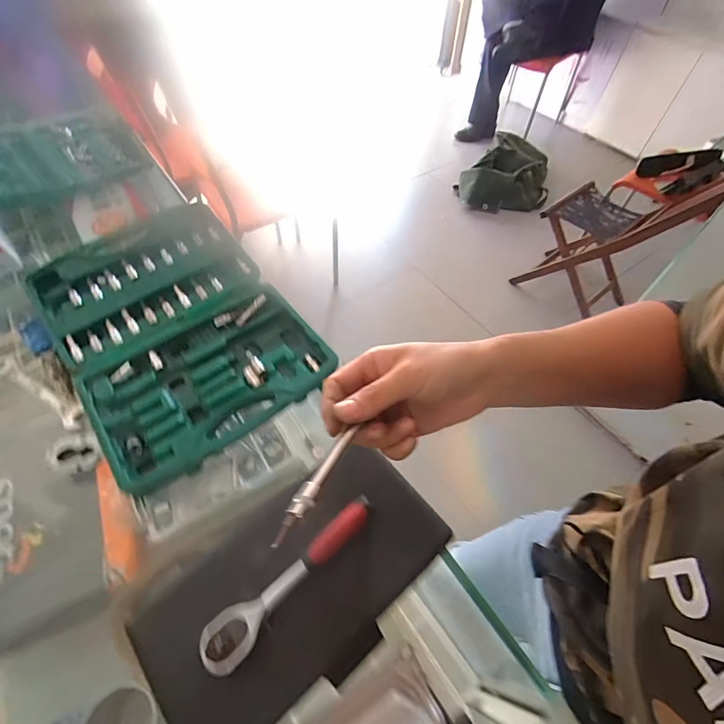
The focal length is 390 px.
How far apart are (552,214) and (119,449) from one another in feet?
5.360

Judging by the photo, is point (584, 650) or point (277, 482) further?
point (277, 482)

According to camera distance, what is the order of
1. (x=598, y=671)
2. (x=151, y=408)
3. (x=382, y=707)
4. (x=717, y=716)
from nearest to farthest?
(x=717, y=716) → (x=382, y=707) → (x=598, y=671) → (x=151, y=408)

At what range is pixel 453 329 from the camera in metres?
2.161

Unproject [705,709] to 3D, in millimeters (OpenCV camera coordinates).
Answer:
(159, 161, 180)

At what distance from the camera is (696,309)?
284mm

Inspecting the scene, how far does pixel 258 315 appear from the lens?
1.563 feet

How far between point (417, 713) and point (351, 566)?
102 millimetres

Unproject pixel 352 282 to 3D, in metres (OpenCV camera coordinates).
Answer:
(-0.051, -0.420, 2.058)

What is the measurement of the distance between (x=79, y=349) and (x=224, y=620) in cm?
33.3

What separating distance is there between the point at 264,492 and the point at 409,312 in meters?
1.653

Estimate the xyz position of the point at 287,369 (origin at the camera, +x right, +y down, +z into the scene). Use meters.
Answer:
(-0.083, 0.008, 0.433)

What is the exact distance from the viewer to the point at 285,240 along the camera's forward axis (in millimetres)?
1826

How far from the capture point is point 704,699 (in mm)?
182

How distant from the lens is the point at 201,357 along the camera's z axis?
17.18 inches

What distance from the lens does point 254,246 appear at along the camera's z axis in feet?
6.157

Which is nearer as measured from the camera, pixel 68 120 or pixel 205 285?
pixel 205 285

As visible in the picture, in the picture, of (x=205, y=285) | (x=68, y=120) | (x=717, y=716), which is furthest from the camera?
(x=68, y=120)

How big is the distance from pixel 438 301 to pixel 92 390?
1.817m

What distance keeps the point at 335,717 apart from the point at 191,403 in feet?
0.984

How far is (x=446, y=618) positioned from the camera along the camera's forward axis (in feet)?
1.606

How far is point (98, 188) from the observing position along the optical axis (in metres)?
0.617

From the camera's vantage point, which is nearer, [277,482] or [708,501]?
[708,501]
